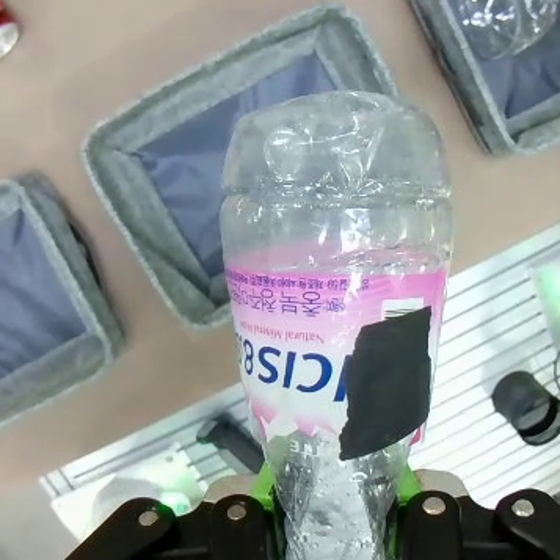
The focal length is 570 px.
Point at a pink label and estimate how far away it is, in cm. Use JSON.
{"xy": [298, 322], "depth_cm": 10.3}
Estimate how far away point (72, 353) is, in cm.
60.5
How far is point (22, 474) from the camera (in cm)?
65.3
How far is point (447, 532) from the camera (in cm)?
10.2
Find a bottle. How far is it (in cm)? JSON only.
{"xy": [336, 225], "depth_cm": 9.8}
